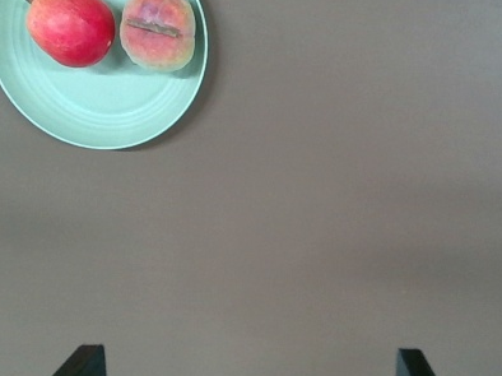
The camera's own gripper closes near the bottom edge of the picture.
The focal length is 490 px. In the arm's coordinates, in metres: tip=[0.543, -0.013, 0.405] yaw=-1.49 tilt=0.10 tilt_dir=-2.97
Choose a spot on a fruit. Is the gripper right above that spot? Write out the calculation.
Fruit: pixel (69, 21)
Going straight down, the gripper lands at: (271, 155)
Offset right in the picture: about -0.184 m
Offset up in the picture: about 0.140 m
Picture right, in the arm's axes = (cos(yaw), sin(yaw)) = (cos(-1.49), sin(-1.49)) = (0.081, -0.997)
Picture up, in the arm's axes = (-sin(yaw), cos(yaw)) = (0.997, 0.081)
Move = offset right * picture right + offset up * picture up = -0.184 * (0.081, -0.997) + 0.140 * (0.997, 0.081) = (0.125, 0.195) m
Target = tip + move = (0.543, -0.013) + (0.125, 0.195) = (0.668, 0.182) m
Distance to move = sqrt(0.125^2 + 0.195^2) = 0.232 m
Lined up (within 0.02 m)? 0.232 >= 0.02, so no
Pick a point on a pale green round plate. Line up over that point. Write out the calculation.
Pale green round plate: pixel (114, 103)
Going straight down, the gripper lands at: (271, 155)
Offset right in the picture: about -0.173 m
Offset up in the picture: about 0.060 m
Picture right, in the arm's axes = (cos(yaw), sin(yaw)) = (cos(-1.49), sin(-1.49)) = (0.081, -0.997)
Picture up, in the arm's axes = (-sin(yaw), cos(yaw)) = (0.997, 0.081)
Move = offset right * picture right + offset up * picture up = -0.173 * (0.081, -0.997) + 0.060 * (0.997, 0.081) = (0.046, 0.177) m
Target = tip + move = (0.543, -0.013) + (0.046, 0.177) = (0.589, 0.164) m
Distance to move = sqrt(0.046^2 + 0.177^2) = 0.183 m
Already lined up (within 0.02 m)? 0.183 >= 0.02, so no
